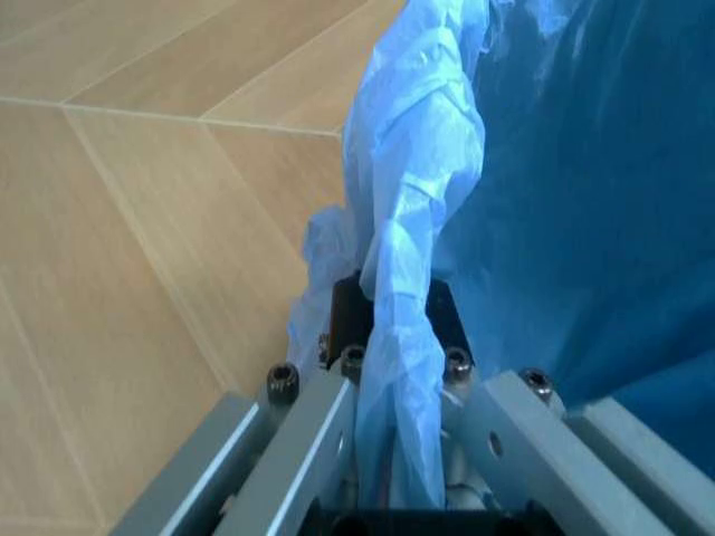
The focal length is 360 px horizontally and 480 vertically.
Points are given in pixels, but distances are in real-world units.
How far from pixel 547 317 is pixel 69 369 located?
48.2 cm

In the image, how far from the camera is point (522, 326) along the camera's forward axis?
24.2 centimetres

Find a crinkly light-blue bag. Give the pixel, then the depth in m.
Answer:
[558,169], 0.205 m

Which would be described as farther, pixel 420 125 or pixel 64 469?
pixel 64 469

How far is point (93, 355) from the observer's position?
15.96 inches

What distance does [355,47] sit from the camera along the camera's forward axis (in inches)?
24.74

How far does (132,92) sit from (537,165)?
0.595 metres

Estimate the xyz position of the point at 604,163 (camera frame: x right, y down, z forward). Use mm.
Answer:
(136, -43, 194)

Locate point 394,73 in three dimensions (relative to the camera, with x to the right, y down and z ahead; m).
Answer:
(0.012, -0.045, 0.110)

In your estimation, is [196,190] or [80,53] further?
[80,53]

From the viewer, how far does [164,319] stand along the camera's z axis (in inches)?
16.76

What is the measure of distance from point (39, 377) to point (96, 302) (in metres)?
0.080

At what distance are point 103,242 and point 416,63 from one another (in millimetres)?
488

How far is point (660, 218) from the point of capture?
18.9 cm

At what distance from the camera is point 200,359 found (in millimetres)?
414

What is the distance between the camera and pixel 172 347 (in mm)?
415

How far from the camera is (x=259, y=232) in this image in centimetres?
47.9

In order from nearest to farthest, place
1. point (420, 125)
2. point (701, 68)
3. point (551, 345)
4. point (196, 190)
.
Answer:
point (420, 125)
point (701, 68)
point (551, 345)
point (196, 190)
